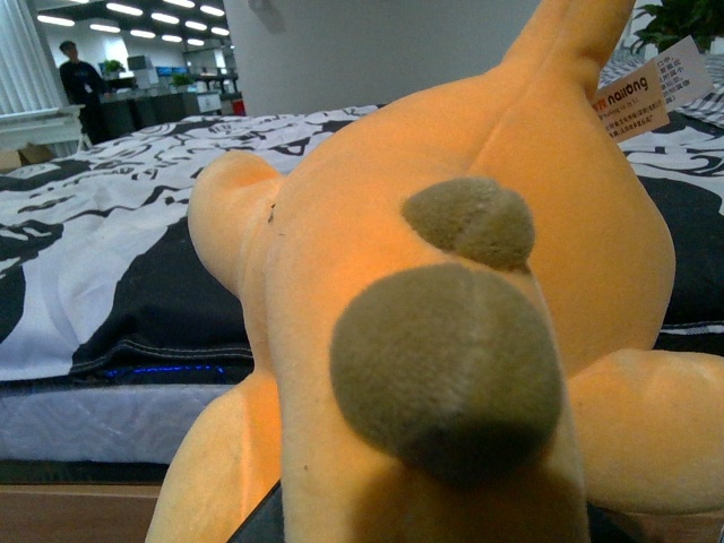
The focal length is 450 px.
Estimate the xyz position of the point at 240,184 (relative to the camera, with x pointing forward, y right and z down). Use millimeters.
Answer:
(161, -43, -33)

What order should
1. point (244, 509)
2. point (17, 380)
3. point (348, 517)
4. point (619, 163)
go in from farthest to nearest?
1. point (17, 380)
2. point (619, 163)
3. point (244, 509)
4. point (348, 517)

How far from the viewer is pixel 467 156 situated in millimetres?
111

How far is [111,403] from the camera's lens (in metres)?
0.252

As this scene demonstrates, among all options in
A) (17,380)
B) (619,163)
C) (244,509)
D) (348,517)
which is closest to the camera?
(348,517)

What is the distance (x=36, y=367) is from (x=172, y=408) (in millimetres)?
79

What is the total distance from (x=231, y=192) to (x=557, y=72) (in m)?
0.110

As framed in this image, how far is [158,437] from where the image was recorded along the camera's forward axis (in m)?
0.259

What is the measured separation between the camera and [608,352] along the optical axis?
4.35 inches

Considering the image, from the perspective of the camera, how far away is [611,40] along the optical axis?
13.3 cm

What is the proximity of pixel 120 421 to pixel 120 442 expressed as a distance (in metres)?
0.016

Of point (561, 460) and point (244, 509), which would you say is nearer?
point (561, 460)

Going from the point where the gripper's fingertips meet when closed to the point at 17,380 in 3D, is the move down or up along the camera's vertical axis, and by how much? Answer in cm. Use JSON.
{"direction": "down", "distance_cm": 3.7}

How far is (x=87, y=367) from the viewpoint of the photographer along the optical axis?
0.242m

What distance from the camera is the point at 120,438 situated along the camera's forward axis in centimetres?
26.2

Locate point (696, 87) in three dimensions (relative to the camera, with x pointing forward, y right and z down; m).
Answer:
(0.150, 0.113, -0.064)

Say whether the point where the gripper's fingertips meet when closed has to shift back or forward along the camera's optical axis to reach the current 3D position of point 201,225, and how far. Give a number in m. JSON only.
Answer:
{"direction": "forward", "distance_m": 0.056}

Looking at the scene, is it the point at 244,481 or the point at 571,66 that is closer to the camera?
the point at 244,481

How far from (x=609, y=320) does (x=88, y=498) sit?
0.307 meters

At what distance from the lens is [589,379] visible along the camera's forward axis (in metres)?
0.102

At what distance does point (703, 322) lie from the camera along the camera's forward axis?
0.198 m

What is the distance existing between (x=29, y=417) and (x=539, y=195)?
301 millimetres

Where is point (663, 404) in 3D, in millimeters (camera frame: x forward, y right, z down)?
(97, 66, 28)

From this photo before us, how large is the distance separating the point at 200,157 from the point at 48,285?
52.3 cm

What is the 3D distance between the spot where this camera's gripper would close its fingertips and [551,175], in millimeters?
64

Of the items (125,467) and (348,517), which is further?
(125,467)

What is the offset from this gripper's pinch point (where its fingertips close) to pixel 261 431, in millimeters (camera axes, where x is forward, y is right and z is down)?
(3, -31, 13)
